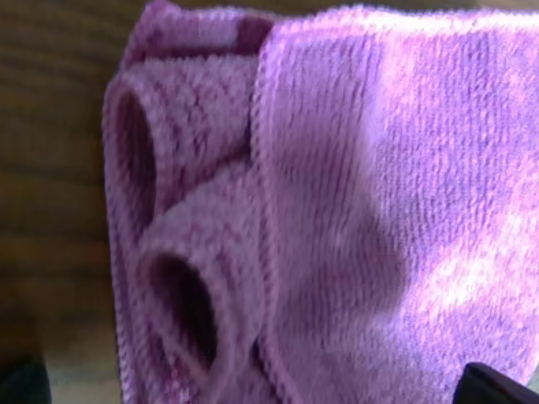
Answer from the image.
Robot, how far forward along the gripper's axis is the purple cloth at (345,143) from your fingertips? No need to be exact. 24 millimeters
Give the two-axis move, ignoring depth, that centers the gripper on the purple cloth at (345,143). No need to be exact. Right 22 millimeters / up 45 millimeters
